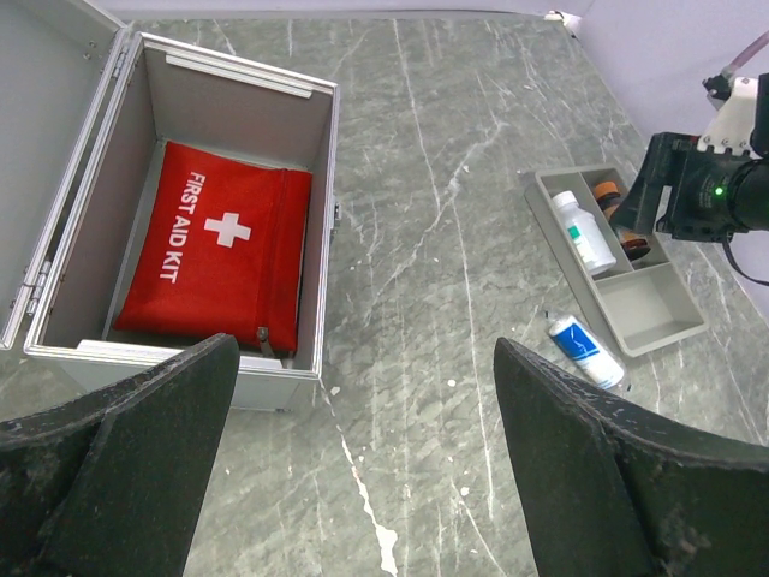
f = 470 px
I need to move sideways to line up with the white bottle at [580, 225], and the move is 21.7 cm to the right.
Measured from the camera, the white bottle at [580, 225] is 52.8 cm away.
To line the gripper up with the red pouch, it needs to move 13.3 cm to the left.
